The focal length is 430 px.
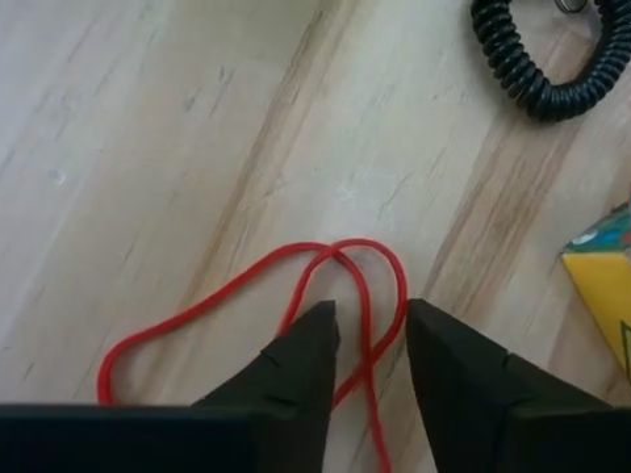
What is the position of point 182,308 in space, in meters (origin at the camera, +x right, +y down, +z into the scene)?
(-0.032, 0.017, 0.103)

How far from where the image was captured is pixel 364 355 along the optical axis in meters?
0.110

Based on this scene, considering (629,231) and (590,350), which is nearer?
(629,231)

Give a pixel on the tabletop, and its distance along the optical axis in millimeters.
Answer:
(108, 145), 101 millimeters

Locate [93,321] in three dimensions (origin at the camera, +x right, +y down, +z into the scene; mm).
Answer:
(-51, 20, 100)

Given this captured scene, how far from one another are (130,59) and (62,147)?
2.6 cm

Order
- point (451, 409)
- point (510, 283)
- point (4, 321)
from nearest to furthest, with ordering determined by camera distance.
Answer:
point (451, 409)
point (4, 321)
point (510, 283)

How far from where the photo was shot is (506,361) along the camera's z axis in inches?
2.77

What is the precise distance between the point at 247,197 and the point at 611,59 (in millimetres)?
108

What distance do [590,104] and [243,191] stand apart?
0.098 meters

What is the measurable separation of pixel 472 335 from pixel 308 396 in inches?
1.49

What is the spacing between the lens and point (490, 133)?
0.117m

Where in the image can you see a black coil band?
(554, 66)

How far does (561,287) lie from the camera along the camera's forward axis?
12.0 cm

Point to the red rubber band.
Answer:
(243, 277)

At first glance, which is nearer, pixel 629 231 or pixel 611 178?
pixel 629 231

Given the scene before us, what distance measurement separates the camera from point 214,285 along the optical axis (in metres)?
0.104

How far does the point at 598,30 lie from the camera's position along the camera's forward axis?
123mm

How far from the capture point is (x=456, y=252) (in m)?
0.115

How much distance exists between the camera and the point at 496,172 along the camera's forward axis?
11.7cm
